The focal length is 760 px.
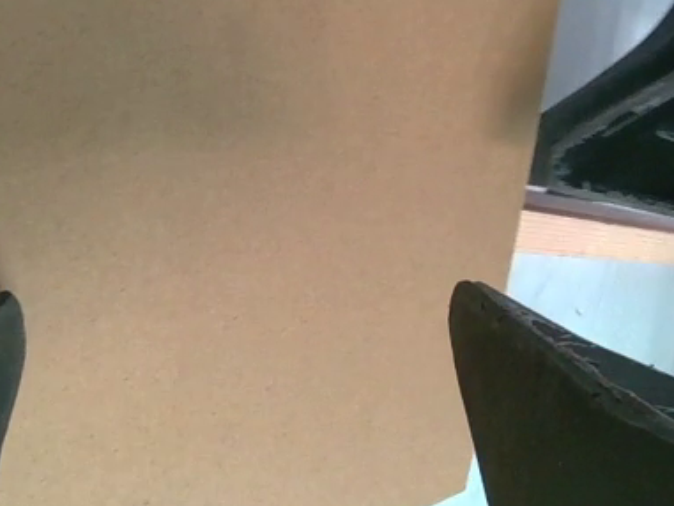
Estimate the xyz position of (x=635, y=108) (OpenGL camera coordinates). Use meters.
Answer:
(0.085, 0.042, -0.229)

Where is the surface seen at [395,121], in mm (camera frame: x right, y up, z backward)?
(15, 36, -211)

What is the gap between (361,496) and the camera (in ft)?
0.816

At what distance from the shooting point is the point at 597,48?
325mm

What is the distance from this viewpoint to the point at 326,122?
0.639 ft

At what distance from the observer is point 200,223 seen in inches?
6.93

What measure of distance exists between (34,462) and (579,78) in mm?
256

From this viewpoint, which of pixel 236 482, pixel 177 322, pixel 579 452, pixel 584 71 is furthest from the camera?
pixel 584 71

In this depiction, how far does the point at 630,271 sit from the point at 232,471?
10.95 inches

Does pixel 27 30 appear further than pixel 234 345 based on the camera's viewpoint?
No

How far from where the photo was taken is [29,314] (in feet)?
0.499

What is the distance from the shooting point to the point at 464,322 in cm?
14.4

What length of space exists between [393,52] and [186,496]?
0.423 ft

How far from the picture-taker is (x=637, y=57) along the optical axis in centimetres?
26.7

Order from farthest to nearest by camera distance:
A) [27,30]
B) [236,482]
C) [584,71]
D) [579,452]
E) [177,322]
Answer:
[584,71]
[236,482]
[177,322]
[27,30]
[579,452]

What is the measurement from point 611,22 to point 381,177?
0.556 ft

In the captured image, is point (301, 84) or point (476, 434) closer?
point (476, 434)

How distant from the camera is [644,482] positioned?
0.085 metres

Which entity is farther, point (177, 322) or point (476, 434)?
point (177, 322)

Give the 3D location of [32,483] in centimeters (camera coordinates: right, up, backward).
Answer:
(-6.7, -5.1, -16.3)

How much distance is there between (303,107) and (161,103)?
0.041 m

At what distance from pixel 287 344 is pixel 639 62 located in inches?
6.07

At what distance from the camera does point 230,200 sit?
0.591 ft
